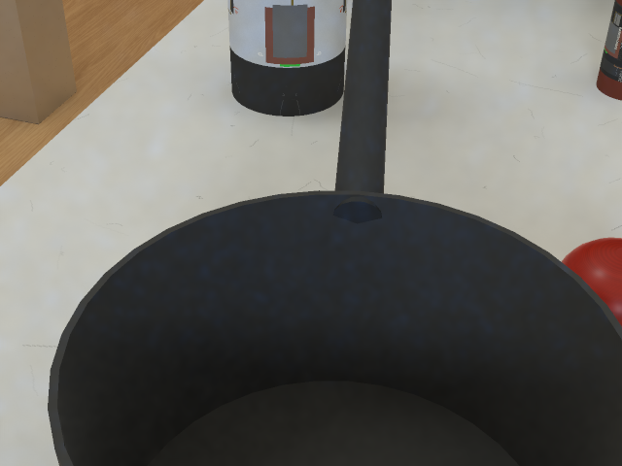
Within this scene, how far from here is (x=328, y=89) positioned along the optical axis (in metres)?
0.673

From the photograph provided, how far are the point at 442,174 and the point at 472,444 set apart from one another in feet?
0.779

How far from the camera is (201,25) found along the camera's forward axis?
2.627 feet

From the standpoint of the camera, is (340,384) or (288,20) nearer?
(340,384)

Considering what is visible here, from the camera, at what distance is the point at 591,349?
33.8 centimetres

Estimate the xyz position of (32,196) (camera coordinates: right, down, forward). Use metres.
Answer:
(-0.181, -0.024, 0.583)

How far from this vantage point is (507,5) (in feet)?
2.780

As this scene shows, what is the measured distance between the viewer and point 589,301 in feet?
1.099

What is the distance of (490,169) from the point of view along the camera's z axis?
2.022 feet

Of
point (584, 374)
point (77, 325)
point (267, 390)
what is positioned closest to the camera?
point (77, 325)

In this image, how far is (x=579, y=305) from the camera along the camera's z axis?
0.341 meters

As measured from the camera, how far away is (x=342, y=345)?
0.435m

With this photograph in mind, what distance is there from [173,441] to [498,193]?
0.934 ft

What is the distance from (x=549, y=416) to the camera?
37.7 cm

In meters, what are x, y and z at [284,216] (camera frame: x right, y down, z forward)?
(-0.012, -0.007, 0.389)

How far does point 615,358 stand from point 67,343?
0.193 meters

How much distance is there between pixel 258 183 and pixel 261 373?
0.192 meters

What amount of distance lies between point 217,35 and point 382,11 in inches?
12.95

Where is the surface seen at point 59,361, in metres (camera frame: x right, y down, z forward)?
(-0.085, 0.043, 0.303)

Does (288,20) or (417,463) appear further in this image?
(288,20)

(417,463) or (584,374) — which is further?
(417,463)

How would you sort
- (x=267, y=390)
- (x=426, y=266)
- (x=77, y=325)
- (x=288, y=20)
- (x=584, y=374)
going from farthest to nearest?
(x=288, y=20)
(x=267, y=390)
(x=426, y=266)
(x=584, y=374)
(x=77, y=325)

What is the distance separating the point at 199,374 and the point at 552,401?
0.516 feet
